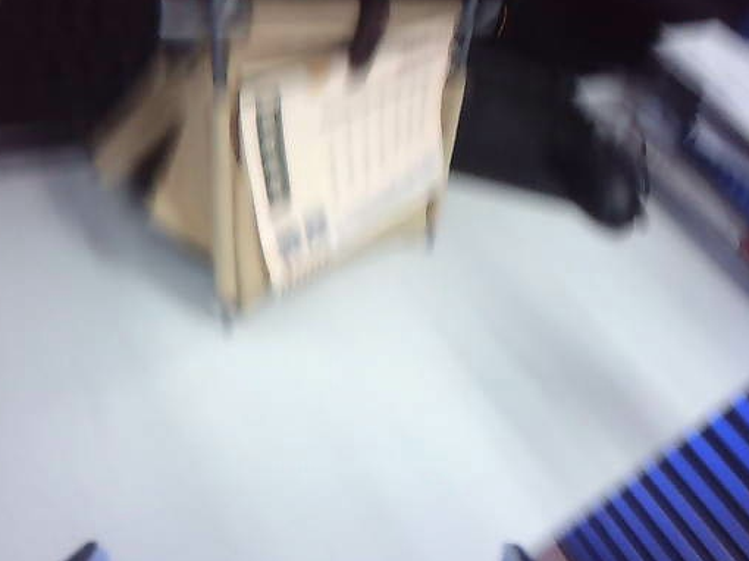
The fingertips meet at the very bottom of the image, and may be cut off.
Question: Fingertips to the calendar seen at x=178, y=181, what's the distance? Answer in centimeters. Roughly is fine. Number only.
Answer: 26

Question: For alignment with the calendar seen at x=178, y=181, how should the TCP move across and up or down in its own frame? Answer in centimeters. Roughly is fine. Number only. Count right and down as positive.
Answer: -8, 3

